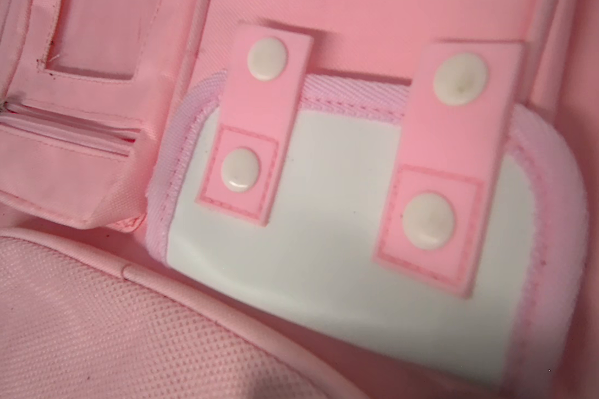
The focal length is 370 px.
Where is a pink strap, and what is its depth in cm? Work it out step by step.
Location: (460, 99)
Opposite edges: (421, 278), (473, 42)
Size in the image = sqrt((473 - 421)^2 + (278 - 42)^2) = 242 px
Physical size ≈ 5.6 cm
Distance from the camera = focal length * physical size / size in the image = 370 * 5.6 / 242 = 8.6 cm
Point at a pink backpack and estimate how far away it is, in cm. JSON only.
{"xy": [402, 129], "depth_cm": 9.7}
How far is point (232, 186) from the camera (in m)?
0.113
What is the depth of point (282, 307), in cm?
10.2
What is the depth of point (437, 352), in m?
0.087
